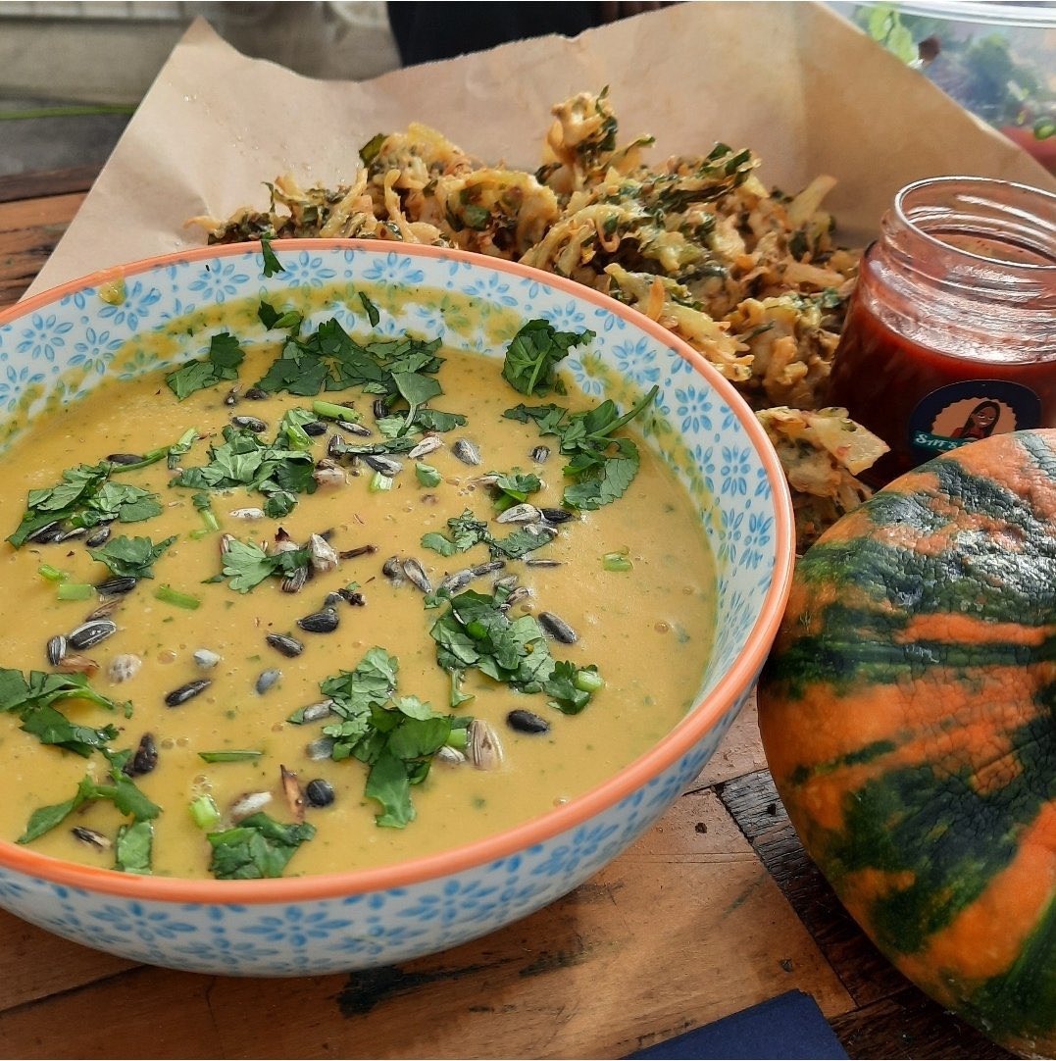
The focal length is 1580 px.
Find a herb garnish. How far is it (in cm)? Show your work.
Pixel: (385, 732)
Endpoints: (360, 662), (413, 819)
Size in pixels = √((413 − 360)² + (819 − 662)²) = 166 px
Physical size ≈ 3.7 cm
Distance = focal length × physical size / size in pixels = 1580 × 3.7 / 166 = 35.2 cm
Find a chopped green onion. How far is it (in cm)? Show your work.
Pixel: (230, 755)
Endpoints: (198, 757), (262, 754)
Size in pixels = √((262 − 198)² + (757 − 754)²) = 64 px
Physical size ≈ 1.4 cm
Distance = focal length × physical size / size in pixels = 1580 × 1.4 / 64 = 34.6 cm
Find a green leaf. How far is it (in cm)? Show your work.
Pixel: (256, 848)
Endpoints: (209, 864), (314, 830)
Size in pixels = √((314 − 209)² + (864 − 830)²) = 110 px
Physical size ≈ 2.3 cm
Distance = focal length × physical size / size in pixels = 1580 × 2.3 / 110 = 33.0 cm
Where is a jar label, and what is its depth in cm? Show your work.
Pixel: (970, 415)
Endpoints: (909, 431), (1039, 398)
Size in pixels = √((1039 − 909)² + (431 − 398)²) = 134 px
Physical size ≈ 3.9 cm
Distance = focal length × physical size / size in pixels = 1580 × 3.9 / 134 = 46.0 cm
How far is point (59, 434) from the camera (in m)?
0.452
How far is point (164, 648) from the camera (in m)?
0.379
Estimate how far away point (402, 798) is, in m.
0.342
